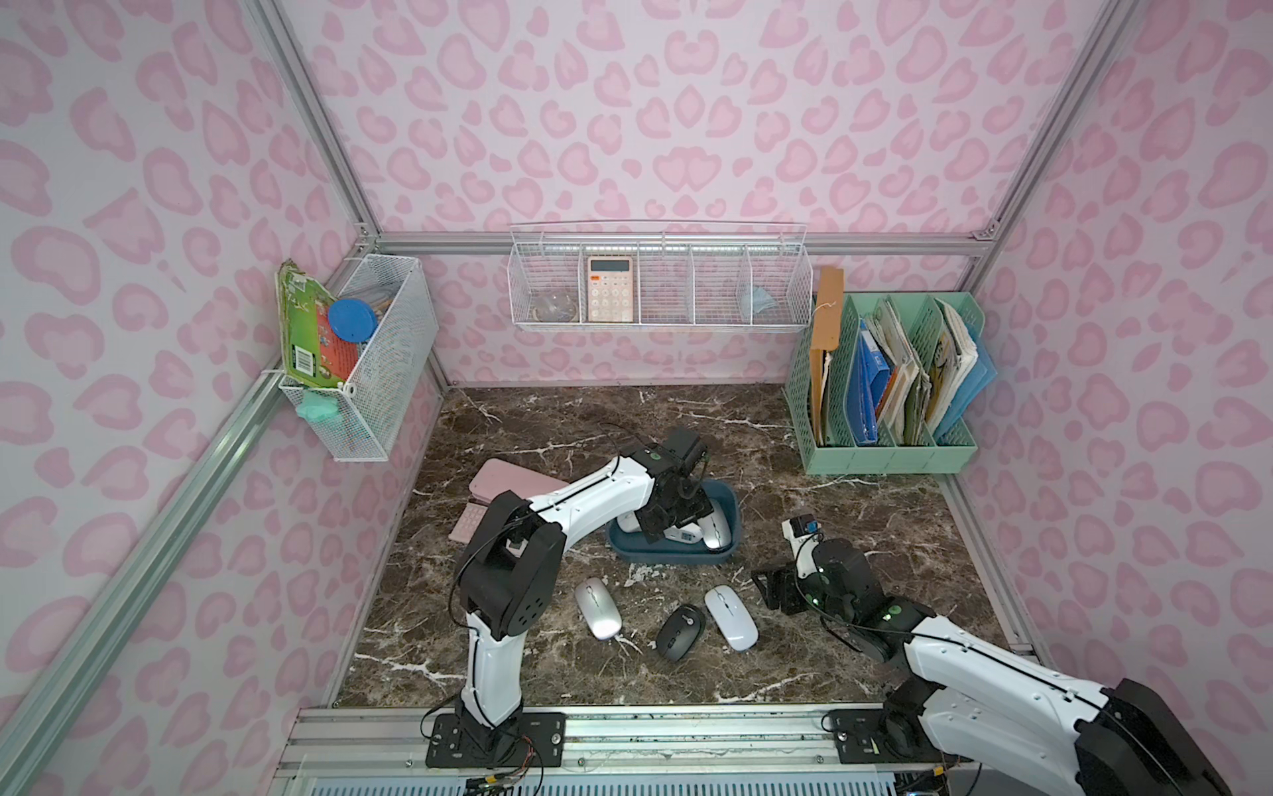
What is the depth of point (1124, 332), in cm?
73.3
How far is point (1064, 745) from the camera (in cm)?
44.9
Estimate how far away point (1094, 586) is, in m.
0.791
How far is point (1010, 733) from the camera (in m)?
0.538
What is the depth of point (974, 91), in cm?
79.5
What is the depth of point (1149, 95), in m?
0.689
